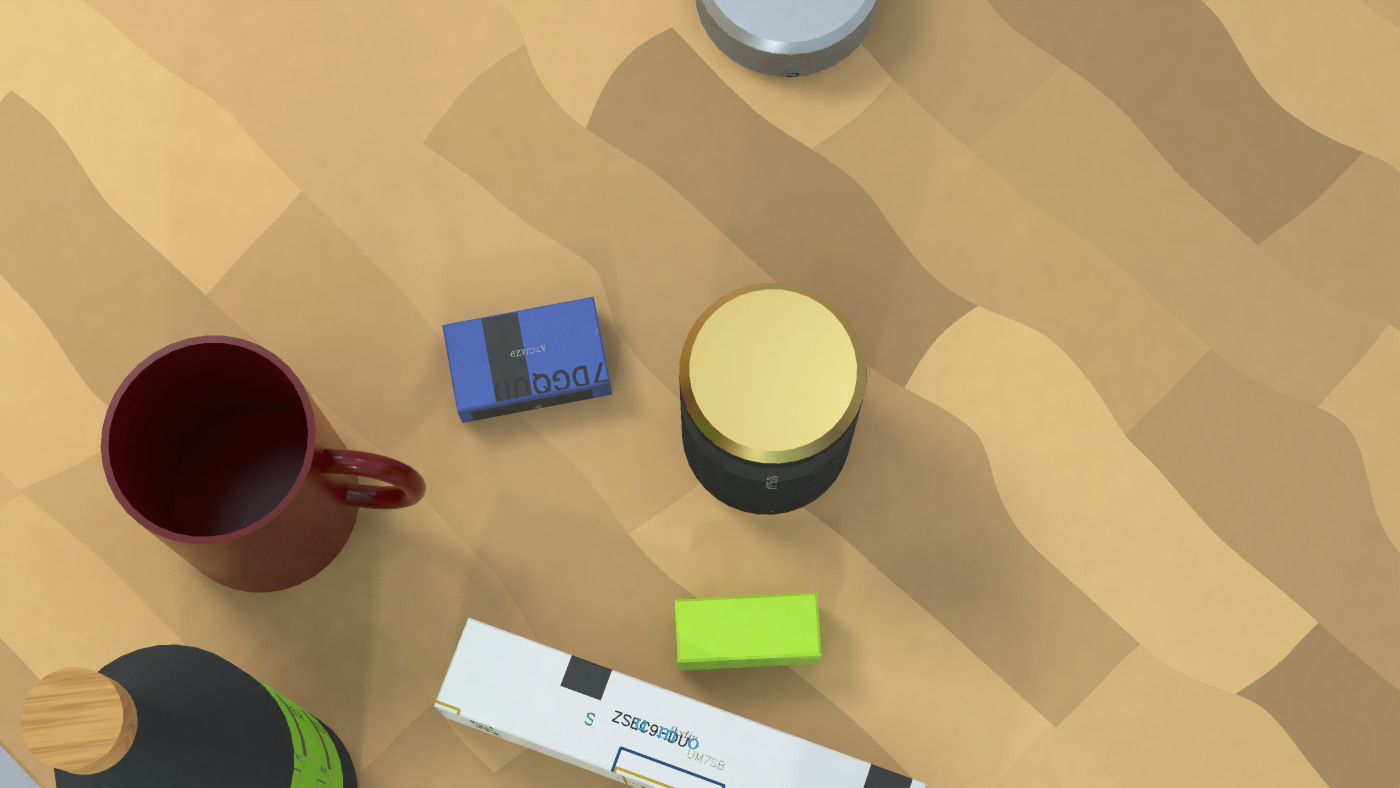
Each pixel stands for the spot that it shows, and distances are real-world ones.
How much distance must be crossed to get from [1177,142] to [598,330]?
0.280 m

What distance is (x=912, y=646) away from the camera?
3.151 ft

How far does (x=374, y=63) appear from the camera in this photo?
3.375 ft

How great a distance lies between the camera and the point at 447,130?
102.0 cm

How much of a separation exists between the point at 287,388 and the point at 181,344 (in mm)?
59

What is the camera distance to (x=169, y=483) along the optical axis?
96.6cm

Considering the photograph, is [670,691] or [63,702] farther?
[670,691]

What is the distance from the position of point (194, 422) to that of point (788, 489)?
258 millimetres

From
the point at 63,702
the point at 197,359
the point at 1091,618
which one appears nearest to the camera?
the point at 63,702

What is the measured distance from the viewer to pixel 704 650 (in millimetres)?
932

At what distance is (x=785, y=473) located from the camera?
89.2 centimetres

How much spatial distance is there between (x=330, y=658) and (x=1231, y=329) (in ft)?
1.386

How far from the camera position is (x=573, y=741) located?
90.6cm

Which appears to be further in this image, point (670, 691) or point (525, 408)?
point (525, 408)

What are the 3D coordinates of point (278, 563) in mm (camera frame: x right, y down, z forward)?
(-174, 70, 919)

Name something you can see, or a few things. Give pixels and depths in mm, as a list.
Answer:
- block (747, 631): 934 mm
- mug (236, 460): 978 mm

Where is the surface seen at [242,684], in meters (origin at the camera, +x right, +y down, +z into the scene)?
(-0.157, 0.100, 0.766)

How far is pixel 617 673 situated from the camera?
0.913 metres
